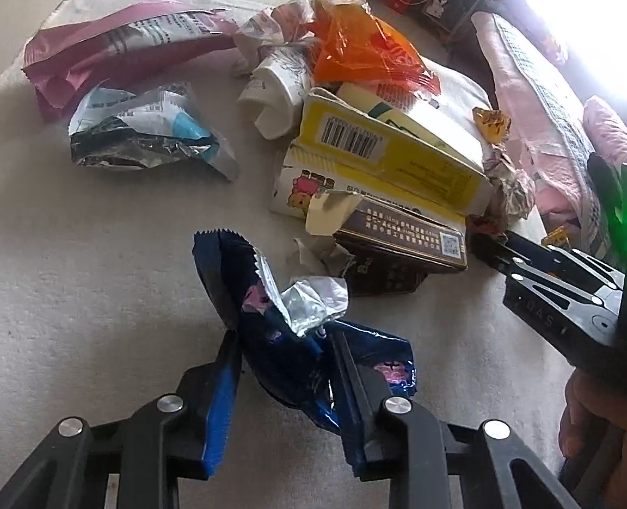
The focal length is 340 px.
**Question:** what depth is the pink wrapper at [110, 40] at
I need it in centimetres. Just the number.
**Answer:** 13.0

**Question:** Does the camera see the dark blue snack wrapper at [284, 329] from a shorter distance than pixel [34, 119]? True or false?
**Answer:** True.

**Question:** How far off is the pink wrapper at [110, 40] from the dark blue snack wrapper at [284, 329], in centimetres? Just the number.
**Answer:** 17.5

**Question:** Which sits further from the lens, pixel [277, 262] or the white cloth-covered table at [67, 306]?
**Answer:** pixel [277, 262]

